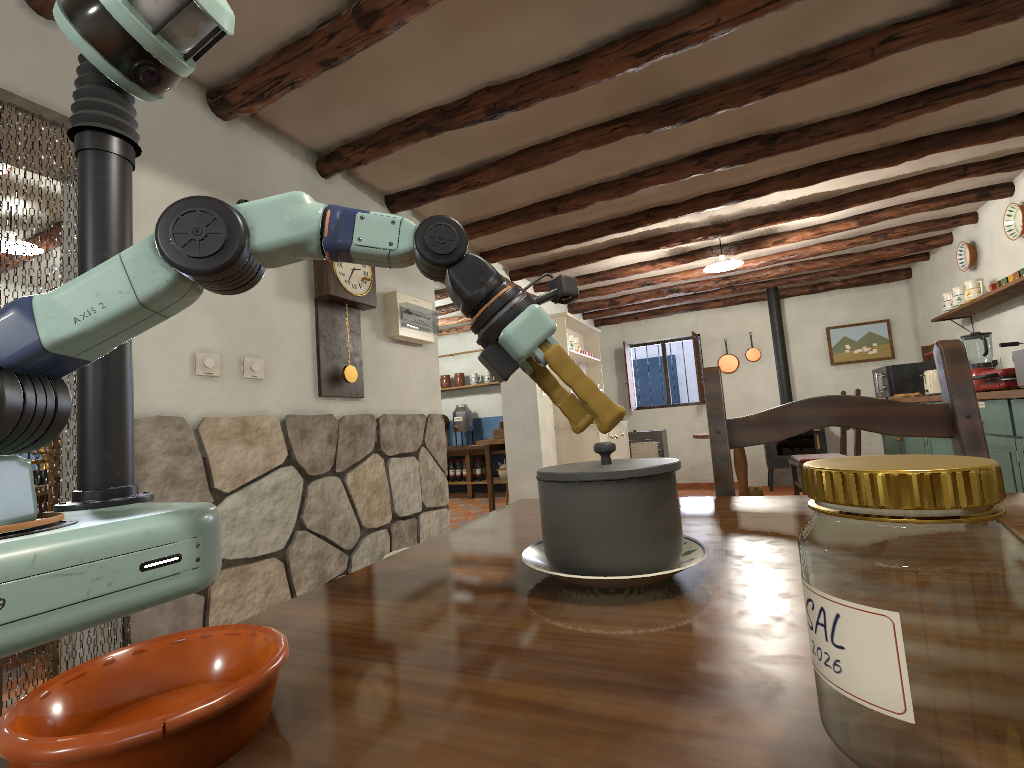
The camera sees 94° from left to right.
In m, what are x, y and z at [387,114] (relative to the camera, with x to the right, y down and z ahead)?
(-0.506, -1.095, 1.955)

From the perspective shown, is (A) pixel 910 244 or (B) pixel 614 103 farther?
(A) pixel 910 244

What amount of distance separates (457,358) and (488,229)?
4.383 metres

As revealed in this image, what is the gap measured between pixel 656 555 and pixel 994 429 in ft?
9.579

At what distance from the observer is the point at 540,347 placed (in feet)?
1.472

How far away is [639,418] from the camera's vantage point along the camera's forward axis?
19.870 feet

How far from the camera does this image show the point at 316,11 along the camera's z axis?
4.797 feet

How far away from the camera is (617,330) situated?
6230 millimetres

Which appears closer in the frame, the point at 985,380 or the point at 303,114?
the point at 303,114

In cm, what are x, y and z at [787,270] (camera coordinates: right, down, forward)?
(253.2, -104.3, 442.1)

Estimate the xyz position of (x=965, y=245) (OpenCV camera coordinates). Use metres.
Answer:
(3.442, -1.051, 3.651)

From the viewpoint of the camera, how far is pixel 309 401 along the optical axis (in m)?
2.004

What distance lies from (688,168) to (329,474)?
7.413ft

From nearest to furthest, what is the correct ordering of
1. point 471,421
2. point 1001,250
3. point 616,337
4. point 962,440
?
point 962,440 → point 1001,250 → point 616,337 → point 471,421

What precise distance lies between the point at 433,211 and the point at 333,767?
2.905 meters

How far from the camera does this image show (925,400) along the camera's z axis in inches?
121.96

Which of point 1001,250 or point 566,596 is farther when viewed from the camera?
point 1001,250

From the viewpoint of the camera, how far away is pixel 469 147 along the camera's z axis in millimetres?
2227

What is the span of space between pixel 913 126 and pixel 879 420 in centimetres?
239.8

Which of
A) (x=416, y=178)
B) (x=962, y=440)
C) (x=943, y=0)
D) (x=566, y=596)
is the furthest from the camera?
(x=416, y=178)

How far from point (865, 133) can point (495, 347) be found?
285.4 centimetres

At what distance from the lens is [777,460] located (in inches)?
193.23

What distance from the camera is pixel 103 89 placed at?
58.2 cm
